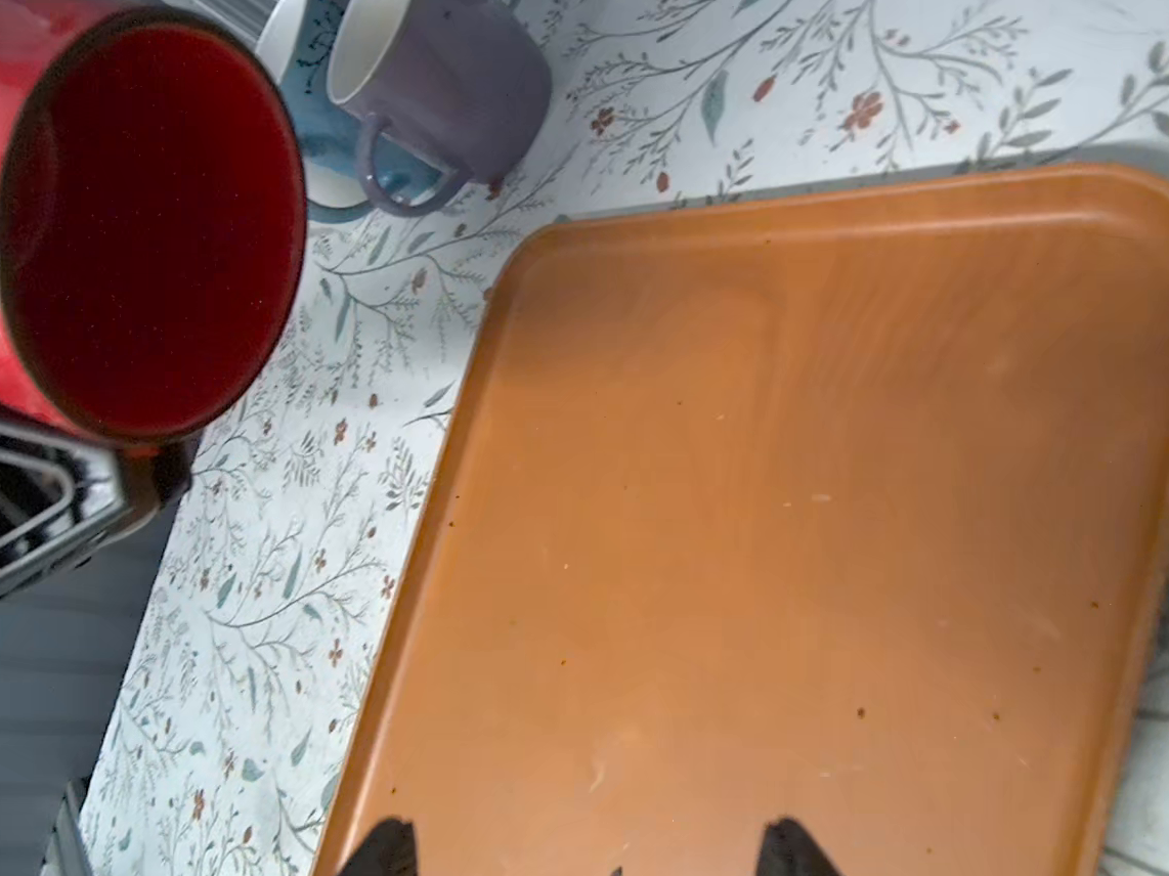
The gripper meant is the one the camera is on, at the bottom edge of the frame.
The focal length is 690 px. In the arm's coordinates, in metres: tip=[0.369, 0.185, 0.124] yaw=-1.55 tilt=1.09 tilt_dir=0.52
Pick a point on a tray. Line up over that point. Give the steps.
Tray: at (810, 500)
Spot straight below the gripper: (882, 825)
Gap right in the picture ≈ -0.006 m
Gap up in the picture ≈ 0.081 m
Picture right, in the arm's axes = (cos(yaw), sin(yaw)) = (cos(-1.55), sin(-1.55)) = (0.021, -1.000)
Picture up, in the arm's axes = (-sin(yaw), cos(yaw)) = (1.000, 0.021)
Move = gap right × picture right + gap up × picture up = -0.006 × (0.021, -1.000) + 0.081 × (1.000, 0.021) = (0.081, 0.008) m
Target = tip + move = (0.369, 0.185) + (0.081, 0.008) = (0.450, 0.193) m
Distance to move = √(0.081² + 0.008²) = 0.081 m
Lined up before the move (within 0.02 m)? 0.081 ≥ 0.02, so no
